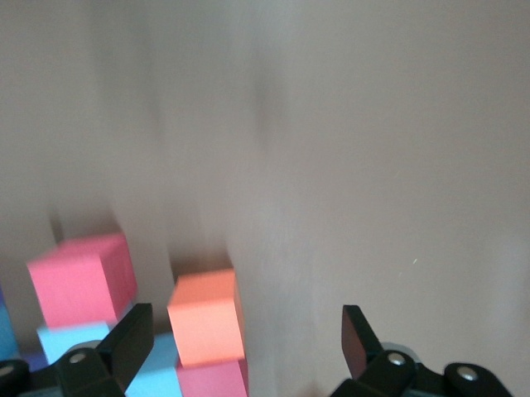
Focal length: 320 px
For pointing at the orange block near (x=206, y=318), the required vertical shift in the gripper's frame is down.
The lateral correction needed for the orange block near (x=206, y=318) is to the left.
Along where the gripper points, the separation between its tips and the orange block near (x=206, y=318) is 10.7 cm.
